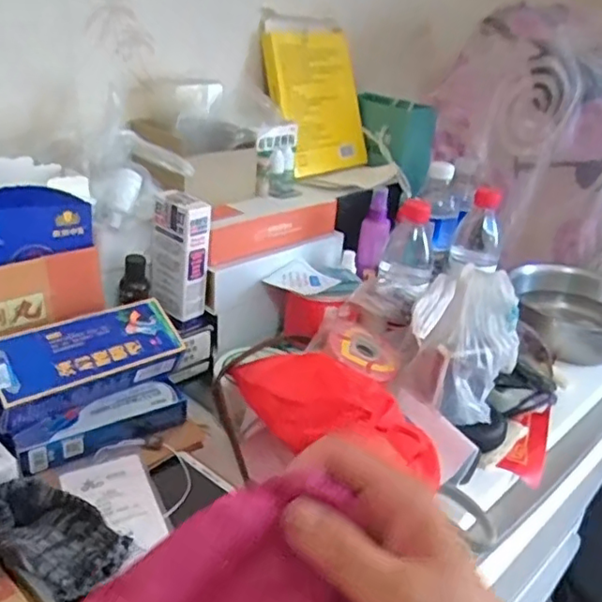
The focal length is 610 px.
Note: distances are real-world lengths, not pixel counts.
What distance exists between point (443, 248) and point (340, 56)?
0.302 m

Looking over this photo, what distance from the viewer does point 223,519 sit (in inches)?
9.45

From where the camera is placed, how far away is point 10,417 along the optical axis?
1.501ft

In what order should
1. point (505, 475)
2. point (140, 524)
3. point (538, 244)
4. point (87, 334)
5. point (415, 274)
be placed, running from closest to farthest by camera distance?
point (140, 524) → point (87, 334) → point (505, 475) → point (415, 274) → point (538, 244)

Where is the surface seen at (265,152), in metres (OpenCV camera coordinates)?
(-0.042, -0.178, 0.731)

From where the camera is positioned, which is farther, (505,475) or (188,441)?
(505,475)

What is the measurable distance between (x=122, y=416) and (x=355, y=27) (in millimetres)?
1001

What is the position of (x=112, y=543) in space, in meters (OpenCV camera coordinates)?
(-0.123, 0.158, 0.399)

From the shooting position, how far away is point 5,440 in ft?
1.521

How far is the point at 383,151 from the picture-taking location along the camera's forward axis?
0.854 m

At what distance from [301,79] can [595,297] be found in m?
0.528

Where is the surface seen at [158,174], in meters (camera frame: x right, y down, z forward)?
(-0.153, -0.135, 0.654)

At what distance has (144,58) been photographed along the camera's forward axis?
0.655 meters

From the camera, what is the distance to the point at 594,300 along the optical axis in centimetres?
90.0

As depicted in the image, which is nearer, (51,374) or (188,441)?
(51,374)

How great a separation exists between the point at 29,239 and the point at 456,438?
0.418 metres

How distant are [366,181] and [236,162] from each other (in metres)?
0.209

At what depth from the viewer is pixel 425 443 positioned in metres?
0.430

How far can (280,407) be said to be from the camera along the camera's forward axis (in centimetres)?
50.0

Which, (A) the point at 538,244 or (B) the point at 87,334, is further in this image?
(A) the point at 538,244

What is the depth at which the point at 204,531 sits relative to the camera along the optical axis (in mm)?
237

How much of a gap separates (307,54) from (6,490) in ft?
2.044

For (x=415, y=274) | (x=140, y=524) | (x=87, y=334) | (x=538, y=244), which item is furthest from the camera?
(x=538, y=244)
